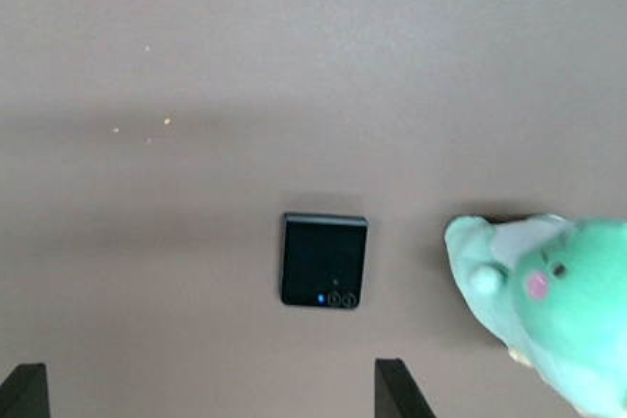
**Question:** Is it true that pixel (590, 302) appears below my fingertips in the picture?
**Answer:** No.

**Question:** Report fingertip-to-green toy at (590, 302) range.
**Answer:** About 0.253 metres from the green toy at (590, 302).

